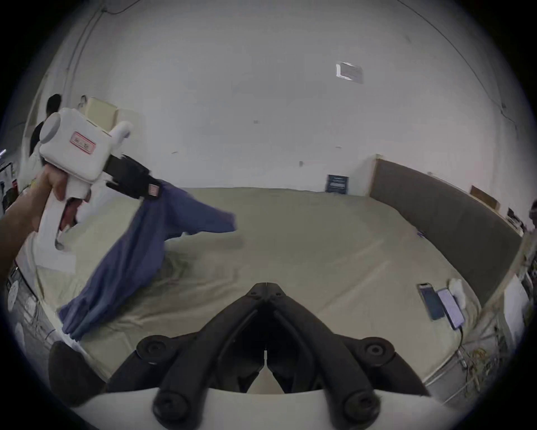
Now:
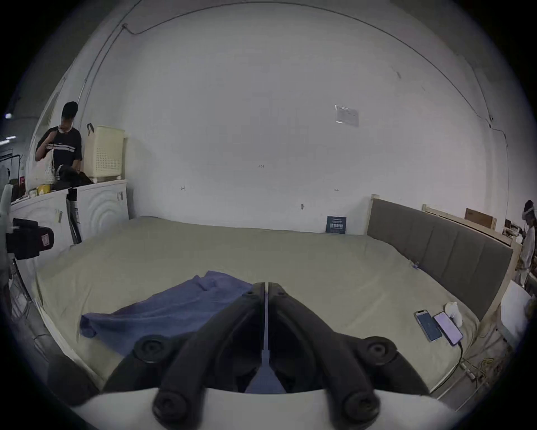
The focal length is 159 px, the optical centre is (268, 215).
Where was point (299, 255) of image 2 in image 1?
[296, 214]
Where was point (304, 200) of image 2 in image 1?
[303, 157]
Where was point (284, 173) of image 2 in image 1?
[280, 128]
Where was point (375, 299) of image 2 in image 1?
[376, 266]
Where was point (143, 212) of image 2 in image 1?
hidden
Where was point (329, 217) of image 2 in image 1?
[329, 176]
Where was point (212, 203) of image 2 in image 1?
[205, 164]
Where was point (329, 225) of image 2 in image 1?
[329, 184]
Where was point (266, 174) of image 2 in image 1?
[261, 130]
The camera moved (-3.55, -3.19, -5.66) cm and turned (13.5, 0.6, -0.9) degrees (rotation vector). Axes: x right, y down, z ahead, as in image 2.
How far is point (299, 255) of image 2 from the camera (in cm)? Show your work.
Same point in image 1: (296, 214)
Lens distortion: small
Corrected for the turn = (296, 214) rotated by (-13.5, -0.6, 0.9) degrees = (295, 253)
Parallax in x = 295 - 299 = -4 px, too small to triangulate
Estimated depth ~ 77.9 cm
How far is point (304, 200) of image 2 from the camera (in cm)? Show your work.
Same point in image 1: (303, 157)
Lens distortion: small
Corrected for the turn = (303, 157) rotated by (-13.5, -0.6, 0.9) degrees = (300, 197)
Parallax in x = 300 - 304 = -4 px, too small to triangulate
Estimated depth ~ 119.5 cm
